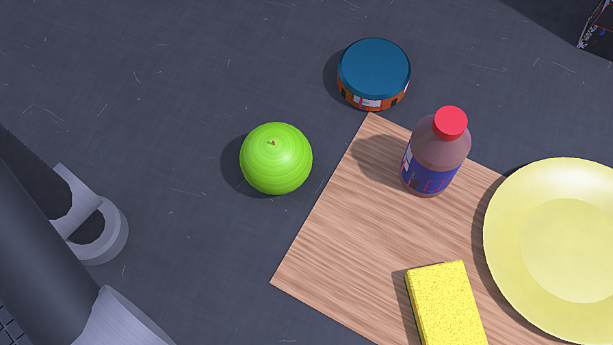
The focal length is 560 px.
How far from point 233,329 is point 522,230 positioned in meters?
0.324

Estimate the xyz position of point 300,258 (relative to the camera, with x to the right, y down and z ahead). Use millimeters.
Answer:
(-6, 92, 598)

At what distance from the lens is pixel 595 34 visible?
26.17 inches

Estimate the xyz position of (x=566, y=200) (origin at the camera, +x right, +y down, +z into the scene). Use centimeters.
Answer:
(28.5, 3.1, 61.5)

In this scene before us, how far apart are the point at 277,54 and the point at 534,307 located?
41.1 centimetres

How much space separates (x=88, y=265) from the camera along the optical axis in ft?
1.949

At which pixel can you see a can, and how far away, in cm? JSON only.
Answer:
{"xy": [373, 74], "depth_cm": 64.2}

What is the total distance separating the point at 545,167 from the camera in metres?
0.618

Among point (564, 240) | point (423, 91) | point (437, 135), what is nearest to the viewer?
point (437, 135)

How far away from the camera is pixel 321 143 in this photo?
0.651m

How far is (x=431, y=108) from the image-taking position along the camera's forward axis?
0.667 metres

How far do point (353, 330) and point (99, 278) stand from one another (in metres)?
0.273

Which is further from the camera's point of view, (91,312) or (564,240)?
(564,240)

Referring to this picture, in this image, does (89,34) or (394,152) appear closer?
(394,152)

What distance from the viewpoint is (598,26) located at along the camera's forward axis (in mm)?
652

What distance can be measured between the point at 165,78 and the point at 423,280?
388 mm

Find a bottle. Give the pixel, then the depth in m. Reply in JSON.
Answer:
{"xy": [435, 152], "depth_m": 0.530}

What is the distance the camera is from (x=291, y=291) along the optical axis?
585 mm

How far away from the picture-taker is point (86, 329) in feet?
0.899
